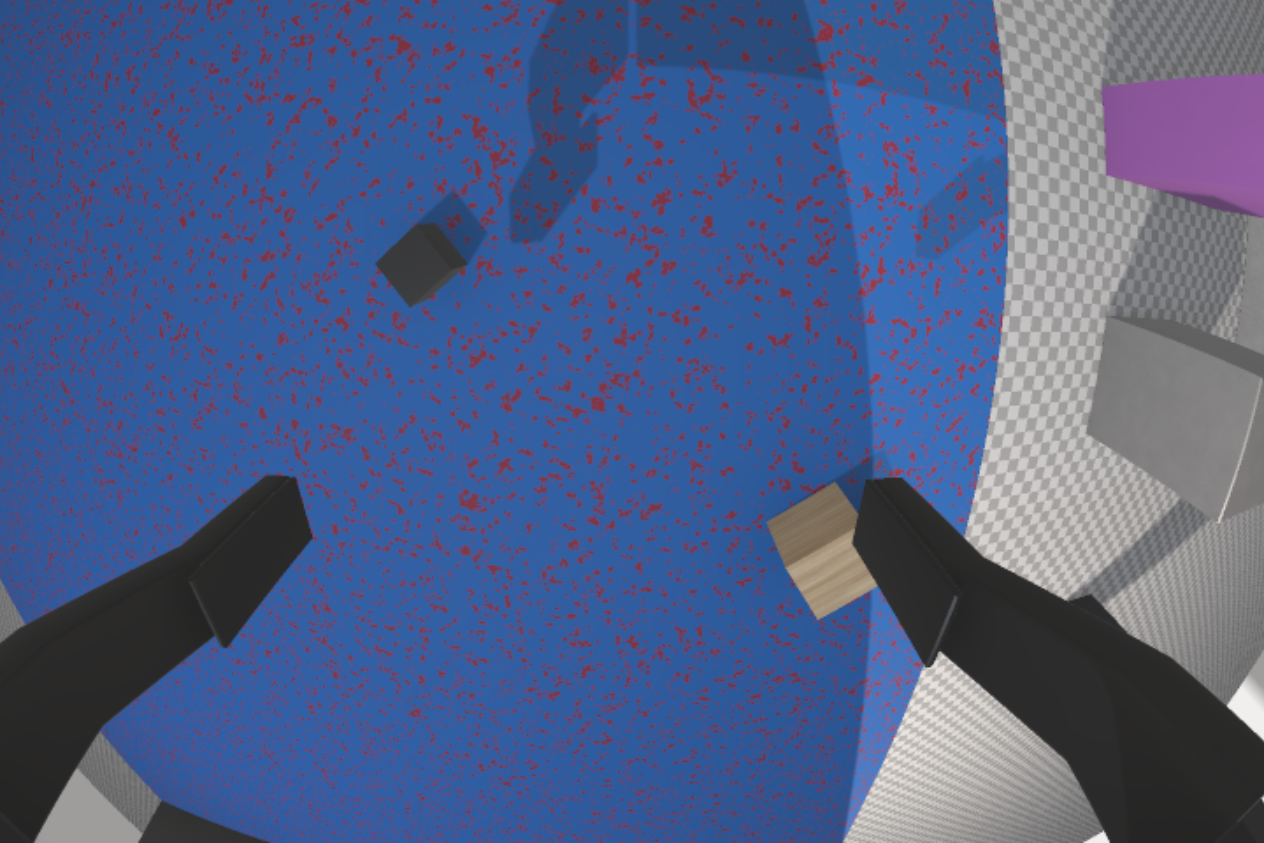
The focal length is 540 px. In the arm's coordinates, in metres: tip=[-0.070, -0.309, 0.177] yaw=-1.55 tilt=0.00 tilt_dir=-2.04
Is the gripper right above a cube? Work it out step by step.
Cube: pixel (420, 264)
Going straight down, the gripper lands at: (594, 371)
Error right in the image ≈ -0.050 m
Error up in the image ≈ 0.039 m
Image right, in the arm's axes = (cos(yaw), sin(yaw)) = (cos(-1.55), sin(-1.55)) = (0.021, -1.000)
Image up, in the arm's axes = (-sin(yaw), cos(yaw)) = (1.000, 0.021)
Move = error right · image right + error up · image up = -0.050 · (0.021, -1.000) + 0.039 · (1.000, 0.021) = (0.038, 0.051) m
New position = tip + move = (-0.070, -0.309) + (0.038, 0.051) = (-0.032, -0.258) m
Length of the move = √(0.038² + 0.051²) = 0.064 m
Lined up (within 0.02 m)? 0.064 ≥ 0.02, so no
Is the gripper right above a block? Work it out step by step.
Block: pixel (822, 550)
Going straight down, the gripper lands at: (594, 371)
Error right in the image ≈ 0.076 m
Error up in the image ≈ -0.053 m
Image right, in the arm's axes = (cos(yaw), sin(yaw)) = (cos(-1.55), sin(-1.55)) = (0.021, -1.000)
Image up, in the arm's axes = (-sin(yaw), cos(yaw)) = (1.000, 0.021)
Move = error right · image right + error up · image up = 0.076 · (0.021, -1.000) + (-0.053) · (1.000, 0.021) = (-0.051, -0.077) m
New position = tip + move = (-0.070, -0.309) + (-0.051, -0.077) = (-0.121, -0.386) m
Length of the move = √((-0.051)² + (-0.077)²) = 0.092 m
Lined up (within 0.02 m)? 0.092 ≥ 0.02, so no
